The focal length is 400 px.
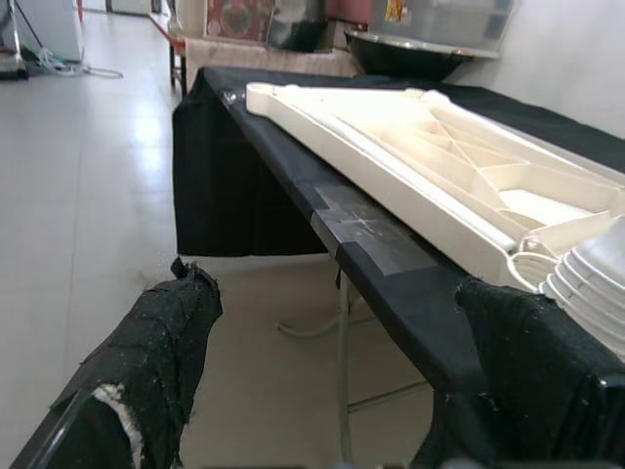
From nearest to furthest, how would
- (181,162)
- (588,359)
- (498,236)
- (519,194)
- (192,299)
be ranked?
1. (588,359)
2. (192,299)
3. (498,236)
4. (519,194)
5. (181,162)

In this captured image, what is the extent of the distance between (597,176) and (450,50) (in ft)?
1.995

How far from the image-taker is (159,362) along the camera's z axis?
0.070 metres

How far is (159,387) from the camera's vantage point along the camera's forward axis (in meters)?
0.070

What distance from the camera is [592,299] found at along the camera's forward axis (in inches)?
7.34

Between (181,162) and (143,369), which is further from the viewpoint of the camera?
(181,162)

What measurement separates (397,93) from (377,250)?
48.2 cm

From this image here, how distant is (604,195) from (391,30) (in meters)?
0.776

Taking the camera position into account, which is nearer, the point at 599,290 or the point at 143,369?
the point at 143,369

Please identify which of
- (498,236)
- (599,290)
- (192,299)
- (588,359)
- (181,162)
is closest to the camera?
(588,359)

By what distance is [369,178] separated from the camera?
0.418 m

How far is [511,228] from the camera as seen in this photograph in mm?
337

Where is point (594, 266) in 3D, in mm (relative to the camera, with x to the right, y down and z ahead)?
(129, 14, 186)

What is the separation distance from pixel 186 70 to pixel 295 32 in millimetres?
334

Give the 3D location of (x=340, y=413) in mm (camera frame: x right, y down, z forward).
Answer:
(47, 354, 799)

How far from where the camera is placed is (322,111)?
1.722ft

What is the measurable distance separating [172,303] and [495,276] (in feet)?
0.914

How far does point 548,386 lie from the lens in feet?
0.228

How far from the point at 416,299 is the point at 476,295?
0.651 ft

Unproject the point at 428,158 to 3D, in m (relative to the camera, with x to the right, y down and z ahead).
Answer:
(0.138, -0.096, 0.496)

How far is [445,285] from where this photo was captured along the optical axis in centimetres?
31.0

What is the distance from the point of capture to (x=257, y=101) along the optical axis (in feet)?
1.951
